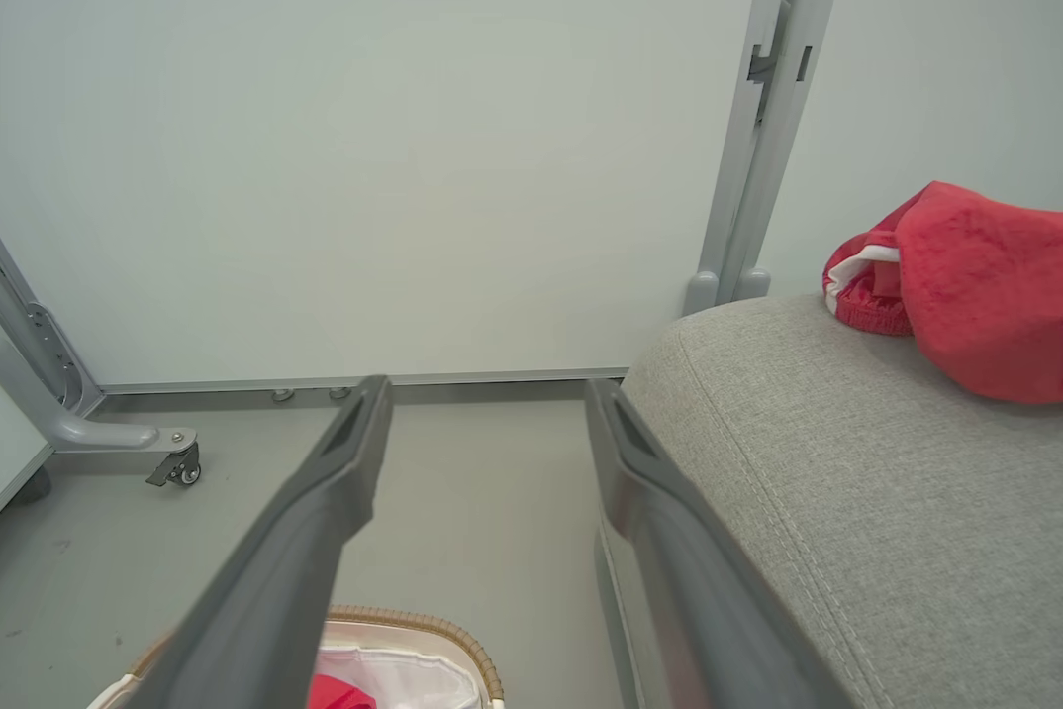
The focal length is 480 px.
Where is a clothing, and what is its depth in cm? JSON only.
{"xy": [986, 288], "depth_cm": 23.5}
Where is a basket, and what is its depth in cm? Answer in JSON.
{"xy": [432, 626], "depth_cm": 38.5}
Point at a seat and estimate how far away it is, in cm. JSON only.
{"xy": [827, 461], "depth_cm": 25.2}
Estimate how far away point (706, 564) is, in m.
0.064
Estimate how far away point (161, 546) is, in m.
0.638
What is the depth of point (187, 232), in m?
0.641
